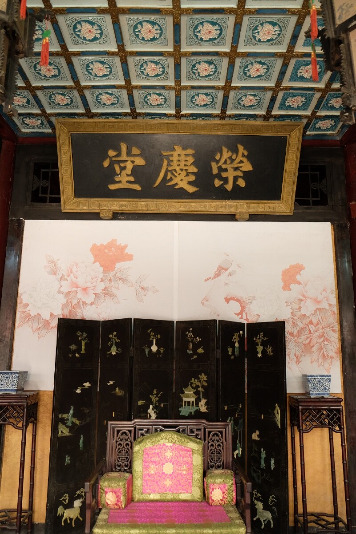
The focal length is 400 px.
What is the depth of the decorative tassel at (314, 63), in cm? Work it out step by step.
Edges: (313, 49), (315, 81)
Real size ≈ 18.2 cm
Size in pixels = √((315 - 313)² + (81 - 49)²) = 32 px
Distance from the camera = focal length · real size / size in pixels = 400 · 18.2 / 32 = 227.5 cm
